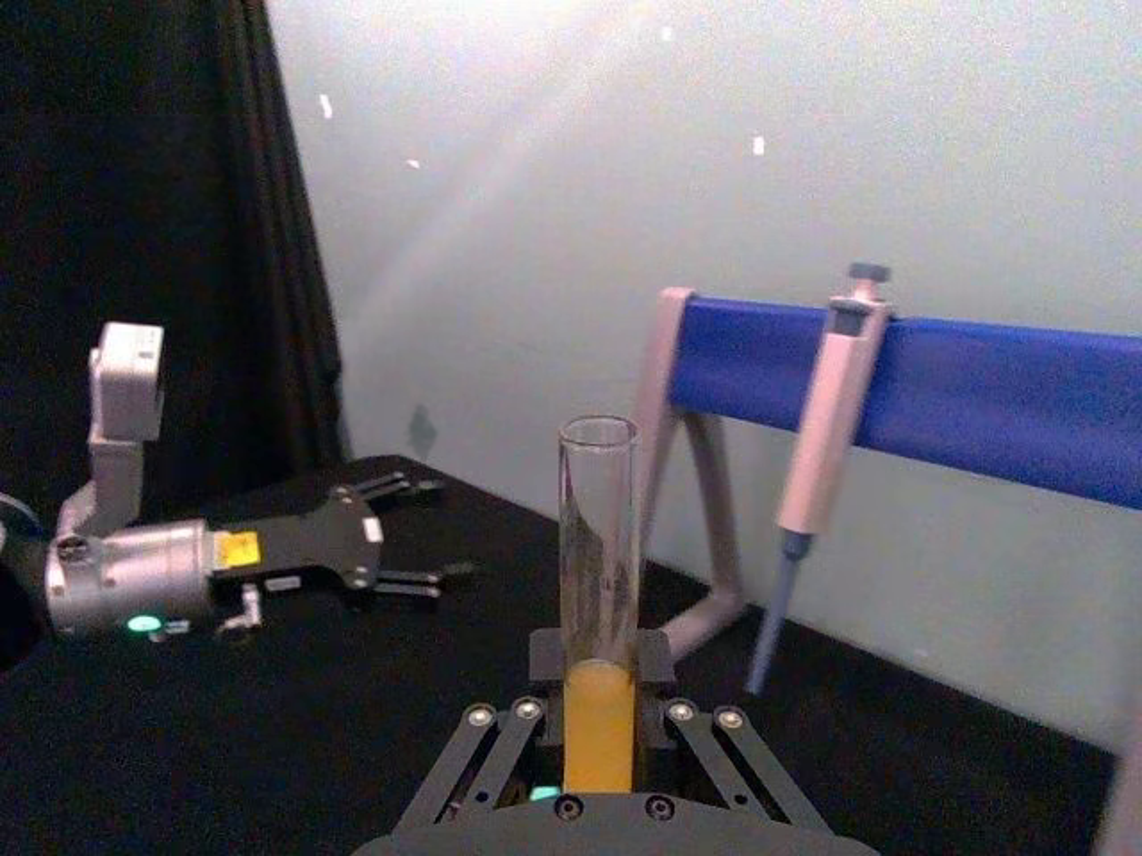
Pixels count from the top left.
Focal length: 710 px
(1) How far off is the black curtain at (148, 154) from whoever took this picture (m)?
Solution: In camera coordinates, the black curtain at (148, 154) has a depth of 0.878 m.
